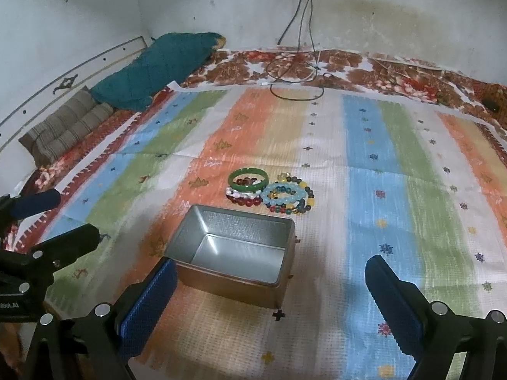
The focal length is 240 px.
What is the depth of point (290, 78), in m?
0.797
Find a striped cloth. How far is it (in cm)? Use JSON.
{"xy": [410, 213], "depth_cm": 35.8}
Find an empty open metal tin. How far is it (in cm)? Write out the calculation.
Pixel: (237, 252)
Edges: (221, 296), (237, 210)
Span in pixels = √((237 - 221)² + (296 - 210)²) = 87 px
Actual span ≈ 11.0 cm
Distance from the camera = focal length · actual span / span in pixels = 240 · 11.0 / 87 = 30.3 cm
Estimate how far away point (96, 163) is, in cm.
51.2
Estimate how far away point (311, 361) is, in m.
0.210
